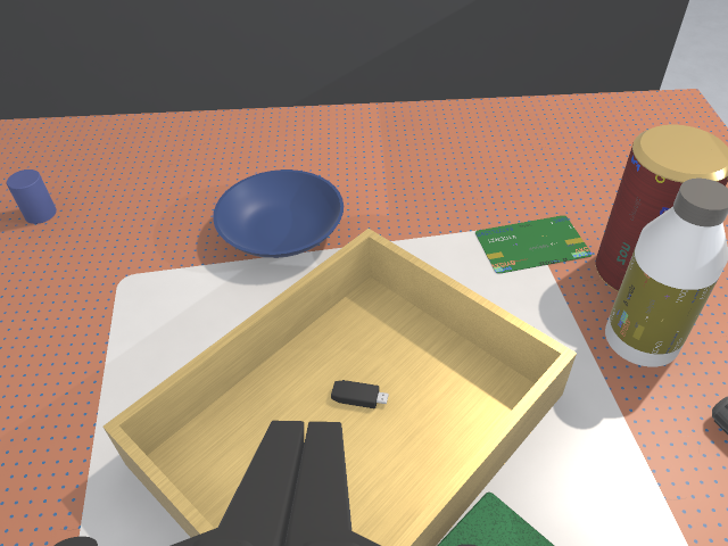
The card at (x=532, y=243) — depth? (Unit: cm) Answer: 55.6
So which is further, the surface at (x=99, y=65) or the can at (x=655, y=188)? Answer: surface at (x=99, y=65)
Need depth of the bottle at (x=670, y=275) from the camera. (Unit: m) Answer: 0.404
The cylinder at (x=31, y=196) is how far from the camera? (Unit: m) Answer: 0.573
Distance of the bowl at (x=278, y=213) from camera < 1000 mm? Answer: yes
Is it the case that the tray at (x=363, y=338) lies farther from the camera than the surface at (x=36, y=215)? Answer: no
